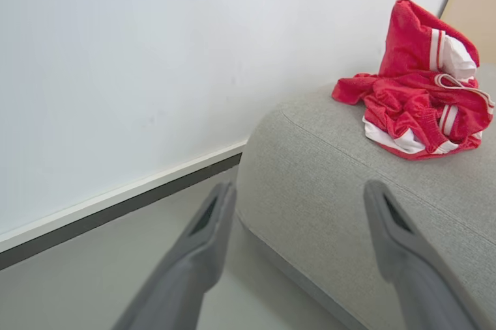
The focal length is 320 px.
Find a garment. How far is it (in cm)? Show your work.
Position in the image: (426, 120)
Opposite edges: (383, 147), (464, 36)
Size in the image = sqrt((464 - 383)^2 + (147 - 36)^2) = 137 px
Physical size: about 18.0 cm
Depth = focal length * physical size / size in the image = 320 * 18.0 / 137 = 42.0 cm
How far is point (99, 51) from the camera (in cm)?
47.0
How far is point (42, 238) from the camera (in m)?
0.54
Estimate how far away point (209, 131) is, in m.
0.75
